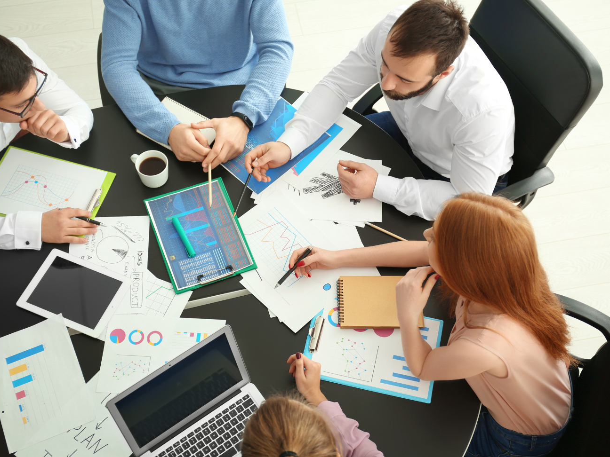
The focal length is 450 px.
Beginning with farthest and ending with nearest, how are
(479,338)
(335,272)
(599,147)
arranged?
(599,147), (335,272), (479,338)

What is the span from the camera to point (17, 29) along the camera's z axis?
2953mm

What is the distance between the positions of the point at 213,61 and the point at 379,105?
125 centimetres

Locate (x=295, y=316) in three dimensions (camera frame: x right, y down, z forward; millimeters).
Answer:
(-25, 241, 1235)

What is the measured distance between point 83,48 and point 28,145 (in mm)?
1740

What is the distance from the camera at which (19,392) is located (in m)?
1.13

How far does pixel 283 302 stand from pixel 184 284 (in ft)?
0.93

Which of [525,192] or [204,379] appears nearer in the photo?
[204,379]

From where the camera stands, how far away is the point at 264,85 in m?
1.66

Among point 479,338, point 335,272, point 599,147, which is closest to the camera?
point 479,338

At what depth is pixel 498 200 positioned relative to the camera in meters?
1.10

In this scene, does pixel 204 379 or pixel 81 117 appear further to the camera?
pixel 81 117

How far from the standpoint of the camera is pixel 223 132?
59.1 inches

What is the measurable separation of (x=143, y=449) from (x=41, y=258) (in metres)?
0.63

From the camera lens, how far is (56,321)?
3.97 feet

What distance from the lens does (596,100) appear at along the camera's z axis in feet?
9.06

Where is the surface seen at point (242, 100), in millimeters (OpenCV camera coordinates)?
(-222, -453, 1596)

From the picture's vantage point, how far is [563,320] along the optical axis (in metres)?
1.17

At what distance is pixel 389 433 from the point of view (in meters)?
1.08

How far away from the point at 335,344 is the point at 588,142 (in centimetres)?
226

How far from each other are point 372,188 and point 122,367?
87 centimetres

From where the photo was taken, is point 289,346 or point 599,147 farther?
point 599,147

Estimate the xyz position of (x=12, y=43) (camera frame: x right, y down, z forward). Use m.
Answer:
(-0.90, -0.57, 1.40)
